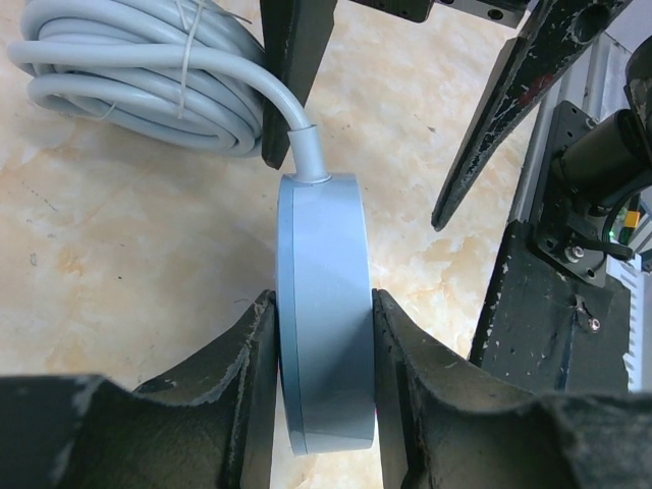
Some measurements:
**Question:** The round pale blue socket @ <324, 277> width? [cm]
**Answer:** 2.6 centimetres

